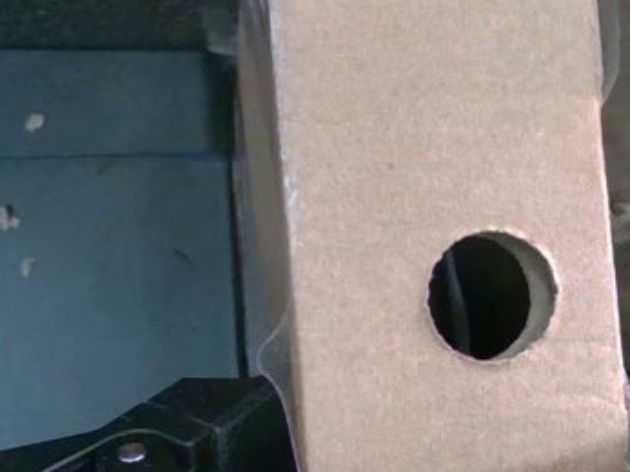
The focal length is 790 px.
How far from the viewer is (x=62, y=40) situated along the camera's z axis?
0.306m

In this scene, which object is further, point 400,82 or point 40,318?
point 40,318

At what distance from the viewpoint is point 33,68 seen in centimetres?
31.5

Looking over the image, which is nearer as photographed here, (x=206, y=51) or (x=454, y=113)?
(x=454, y=113)

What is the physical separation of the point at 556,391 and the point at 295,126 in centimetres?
5.6

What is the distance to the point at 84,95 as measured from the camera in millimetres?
318

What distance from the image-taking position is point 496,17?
12.3 centimetres

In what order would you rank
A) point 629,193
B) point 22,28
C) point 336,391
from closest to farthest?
point 336,391, point 629,193, point 22,28

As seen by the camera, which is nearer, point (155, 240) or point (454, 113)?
point (454, 113)

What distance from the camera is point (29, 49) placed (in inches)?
12.37

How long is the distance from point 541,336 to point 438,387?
1.8 centimetres

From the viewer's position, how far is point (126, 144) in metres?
0.322

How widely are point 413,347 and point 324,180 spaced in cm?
2.8

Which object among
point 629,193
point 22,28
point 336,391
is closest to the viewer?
point 336,391

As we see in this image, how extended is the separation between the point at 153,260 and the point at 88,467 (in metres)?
0.235

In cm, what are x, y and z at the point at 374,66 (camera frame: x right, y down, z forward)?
(0.9, -2.5, 12.0)

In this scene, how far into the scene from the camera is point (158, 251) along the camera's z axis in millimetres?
344

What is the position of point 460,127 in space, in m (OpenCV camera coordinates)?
(0.022, -0.016, 0.120)

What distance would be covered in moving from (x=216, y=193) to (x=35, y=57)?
0.280 feet

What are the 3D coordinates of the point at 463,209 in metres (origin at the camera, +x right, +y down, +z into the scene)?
(0.023, -0.004, 0.119)

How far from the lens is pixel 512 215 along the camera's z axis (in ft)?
0.393

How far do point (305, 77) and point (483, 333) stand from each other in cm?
4.9

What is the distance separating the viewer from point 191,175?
34.5cm
